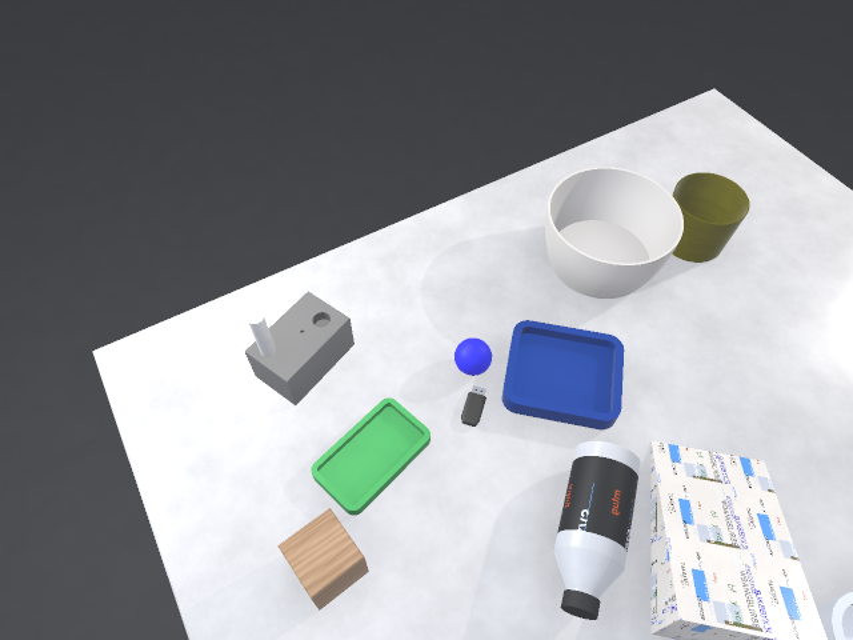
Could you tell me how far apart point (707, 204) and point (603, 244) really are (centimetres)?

14.2

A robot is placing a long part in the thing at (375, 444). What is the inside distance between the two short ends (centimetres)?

9.9

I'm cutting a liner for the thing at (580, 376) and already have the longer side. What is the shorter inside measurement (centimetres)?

8.7

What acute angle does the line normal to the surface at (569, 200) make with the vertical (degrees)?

80

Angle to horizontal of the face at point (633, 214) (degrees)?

76

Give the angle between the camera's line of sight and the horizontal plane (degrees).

56

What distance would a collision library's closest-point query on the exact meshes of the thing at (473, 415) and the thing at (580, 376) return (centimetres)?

1.7

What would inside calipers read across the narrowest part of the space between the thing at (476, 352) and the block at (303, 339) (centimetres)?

11.2

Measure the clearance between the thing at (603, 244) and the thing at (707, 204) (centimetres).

0.8

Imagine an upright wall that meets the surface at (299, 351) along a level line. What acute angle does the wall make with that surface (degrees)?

90

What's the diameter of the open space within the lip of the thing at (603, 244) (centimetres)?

14.4

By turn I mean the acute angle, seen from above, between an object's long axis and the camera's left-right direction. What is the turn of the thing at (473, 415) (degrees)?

73

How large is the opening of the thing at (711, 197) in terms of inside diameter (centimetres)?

8.1

